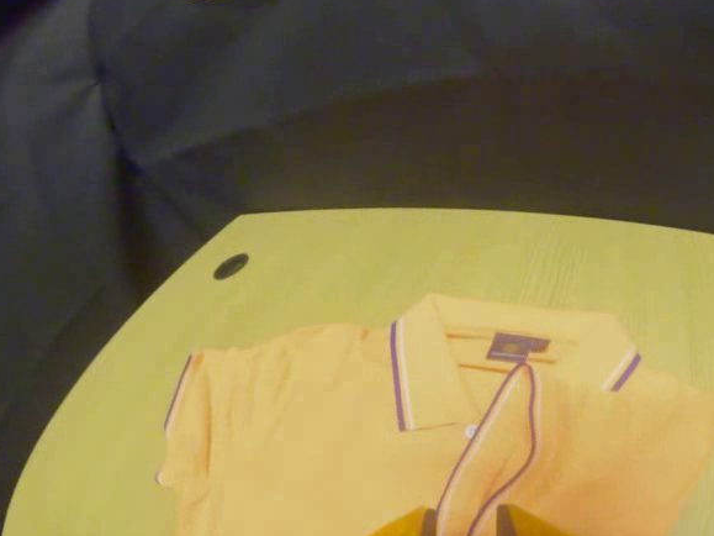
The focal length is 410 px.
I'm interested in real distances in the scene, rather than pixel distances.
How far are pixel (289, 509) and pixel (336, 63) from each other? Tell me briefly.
~48.8 cm
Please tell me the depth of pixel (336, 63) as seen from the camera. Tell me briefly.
About 41.7 cm from the camera.
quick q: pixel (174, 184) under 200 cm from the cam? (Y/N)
Y.
